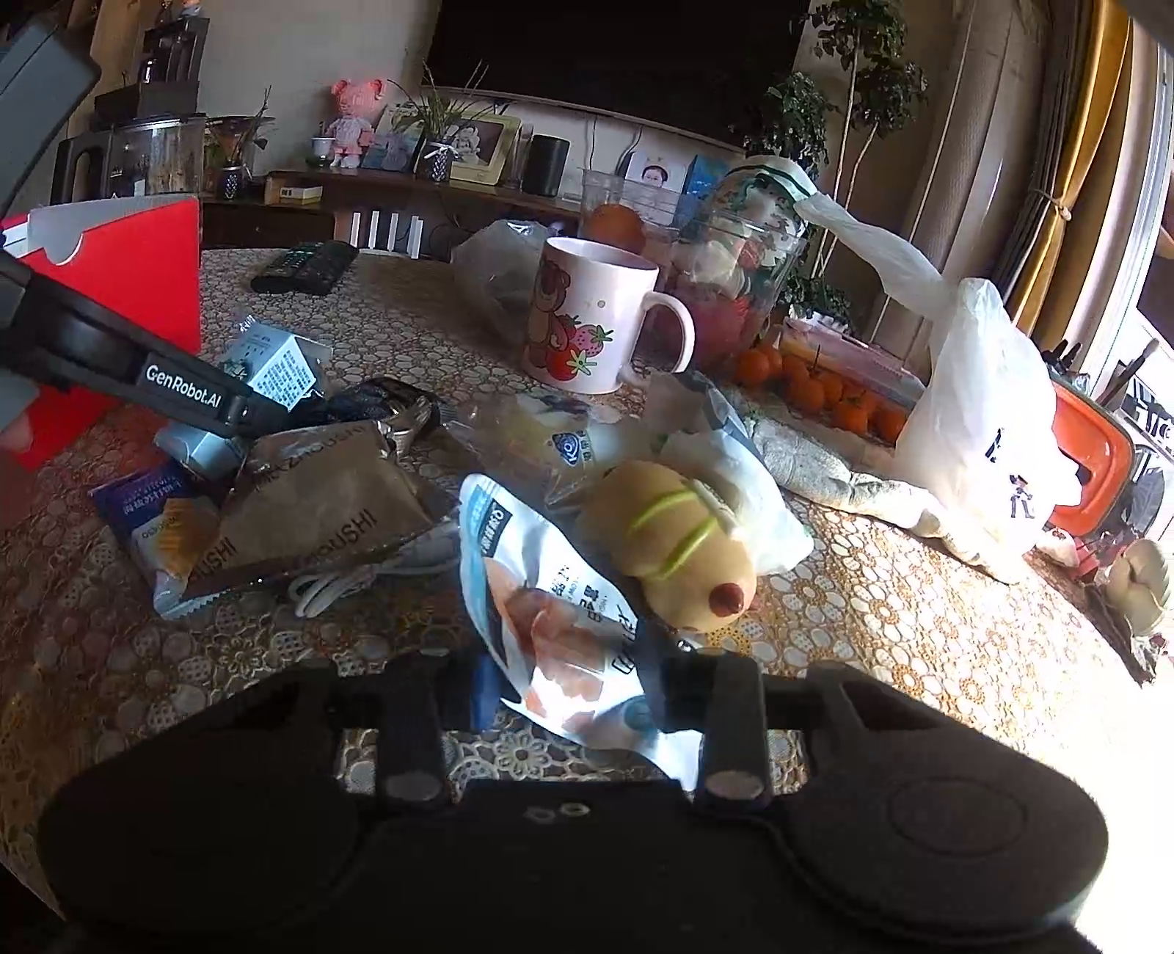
Query: To narrow the gap between the pink bear mug located at <593, 296> and the snack packet located at <320, 498> by nudging only the snack packet located at <320, 498>, which side of the snack packet located at <320, 498> do you touch, right or left, in the camera's view? Answer in JSON.
Result: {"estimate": "left"}
Query: A curtain is raised over the photo from its bottom edge. Which of the toy located at <662, 528> or the pink bear mug located at <593, 296> gets covered first? Answer in JSON.
Result: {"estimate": "the toy"}
Query: If someone looked at this image through the back of the sheet, on which side of the snack packet located at <320, 498> would they see the toy located at <662, 528>, right or left? Answer in JSON.
Result: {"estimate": "left"}
Query: A scan reads the image's pixels row by row starting from the top. Which does it reach first, the pink bear mug located at <593, 296> or the snack packet located at <320, 498>? Answer in JSON.
Result: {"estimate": "the pink bear mug"}
Query: Would the lens need a longer focus distance for the snack packet located at <320, 498> than for the pink bear mug located at <593, 296>? Answer in JSON.
Result: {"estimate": "no"}
